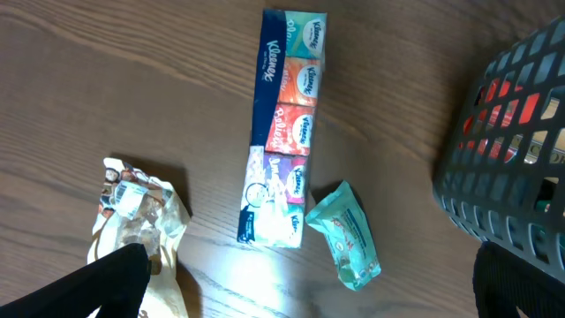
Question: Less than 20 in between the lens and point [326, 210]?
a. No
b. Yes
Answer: b.

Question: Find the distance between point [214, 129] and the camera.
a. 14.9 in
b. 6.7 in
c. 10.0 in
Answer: a.

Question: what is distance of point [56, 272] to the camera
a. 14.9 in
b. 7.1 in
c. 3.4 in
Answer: a.

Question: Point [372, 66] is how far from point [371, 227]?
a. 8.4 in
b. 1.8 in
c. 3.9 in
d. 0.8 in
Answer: a.

